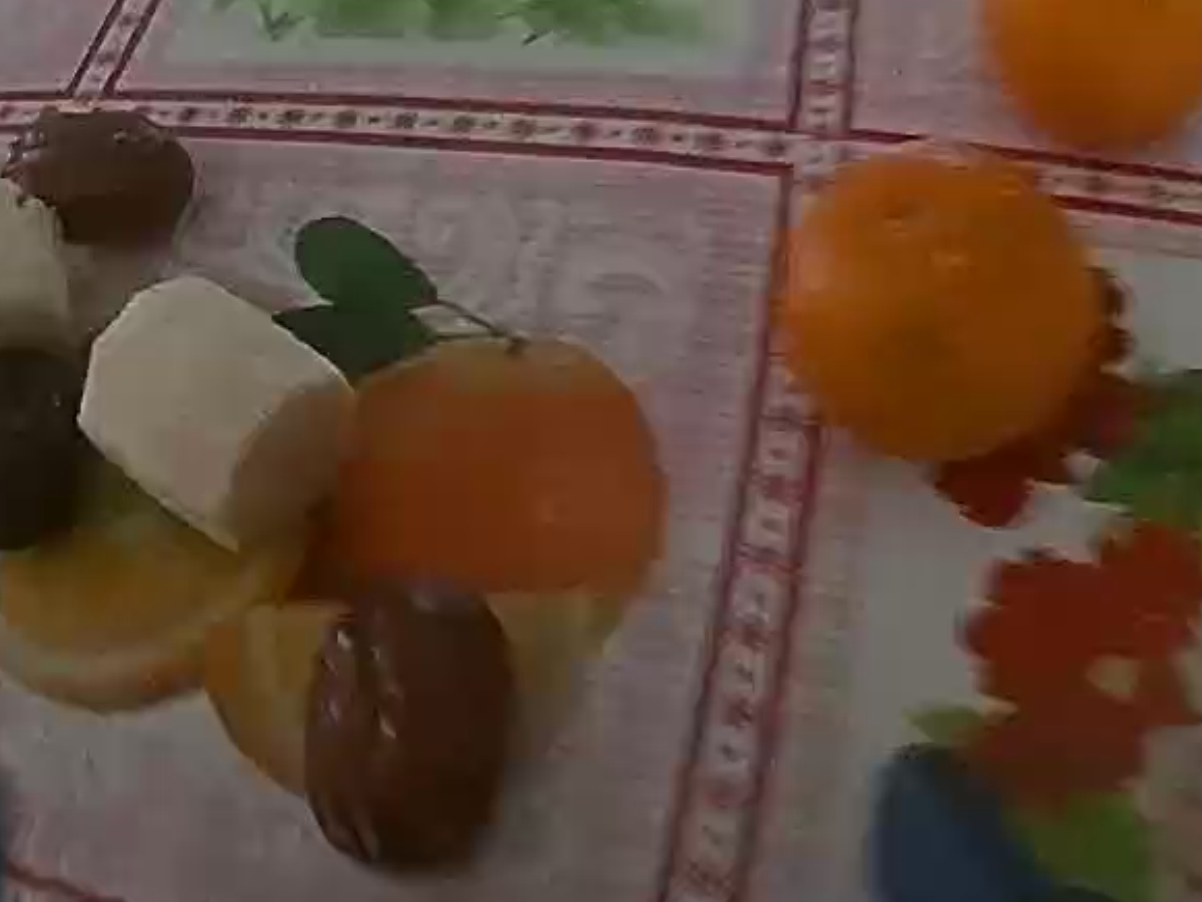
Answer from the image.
To pan the camera from the pale chunk toward the wrinkled brown date, which way should it not turn, left or right?
(A) right
(B) left
(B) left
Which direction word would guide someone correctly about where the wrinkled brown date is relative to the pale chunk, right or left?
(A) right
(B) left
(A) right
If the robot must leave behind whichever item appears nearer the top of the photo, which of the pale chunk or the wrinkled brown date does it take?
(A) the pale chunk
(B) the wrinkled brown date
(B) the wrinkled brown date
